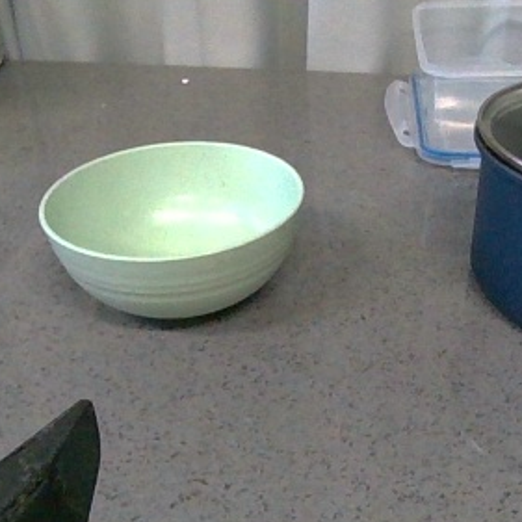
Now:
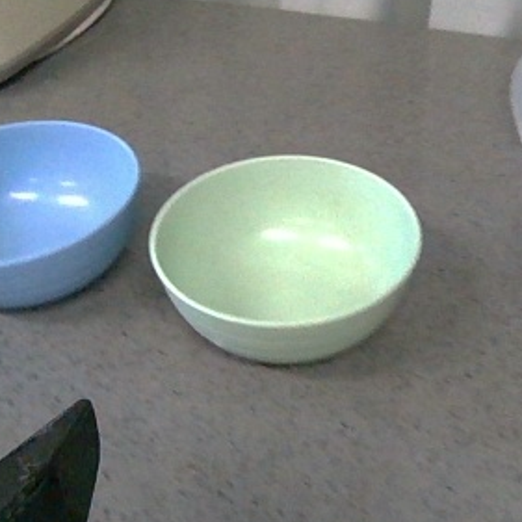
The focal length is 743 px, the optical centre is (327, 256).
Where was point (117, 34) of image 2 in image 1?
[5, 91]
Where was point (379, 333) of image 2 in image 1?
[275, 294]
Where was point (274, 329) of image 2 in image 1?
[165, 265]
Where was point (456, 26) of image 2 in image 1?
[331, 68]
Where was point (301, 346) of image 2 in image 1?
[195, 286]
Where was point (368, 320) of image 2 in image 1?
[259, 260]
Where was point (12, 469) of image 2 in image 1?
on the gripper
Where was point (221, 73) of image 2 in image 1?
[110, 114]
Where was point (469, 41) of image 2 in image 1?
[345, 77]
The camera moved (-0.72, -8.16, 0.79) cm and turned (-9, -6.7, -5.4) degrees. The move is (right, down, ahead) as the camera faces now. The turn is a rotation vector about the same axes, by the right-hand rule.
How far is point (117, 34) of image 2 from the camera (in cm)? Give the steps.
In image 1: (5, 91)
Lens distortion: small
Corrected for the turn = (5, 91) rotated by (9, 6.7, 5.4) degrees = (113, -53)
Disparity in y = -53 − 34 = -87 px
Pixels from centre = -53 − 256 = -309 px
Depth = (focal length × move down − pixels from centre × move ahead) ÷ disparity = (743 × (-8.16) − (-309) × 0.79) ÷ (-87) = (-6062.88 − (-244.11)) ÷ (-87) = -5818.77 ÷ (-87) = 66.9 cm
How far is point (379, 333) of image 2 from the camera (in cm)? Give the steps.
In image 1: (275, 294)
Lens distortion: small
Corrected for the turn = (275, 294) rotated by (9, 6.7, 5.4) degrees = (364, 176)
Disparity in y = 176 − 333 = -157 px
Pixels from centre = 176 − 256 = -80 px
Depth = (focal length × move down − pixels from centre × move ahead) ÷ disparity = (743 × (-8.16) − (-80) × 0.79) ÷ (-157) = (-6062.88 − (-63.2)) ÷ (-157) = -5999.68 ÷ (-157) = 38.2 cm
